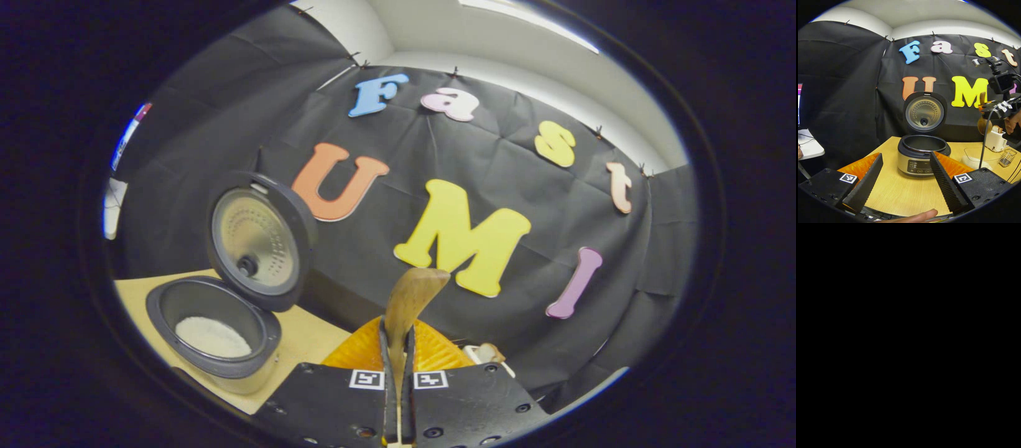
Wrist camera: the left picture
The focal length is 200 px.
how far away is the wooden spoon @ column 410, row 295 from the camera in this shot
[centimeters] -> 10.9 centimeters
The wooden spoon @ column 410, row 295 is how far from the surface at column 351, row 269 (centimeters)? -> 55.1 centimeters
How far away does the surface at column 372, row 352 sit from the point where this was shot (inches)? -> 3.6 inches
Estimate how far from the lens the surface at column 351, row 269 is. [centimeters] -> 63.7 centimeters
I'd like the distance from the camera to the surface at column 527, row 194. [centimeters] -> 57.6 centimeters
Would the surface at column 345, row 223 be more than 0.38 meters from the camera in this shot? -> yes
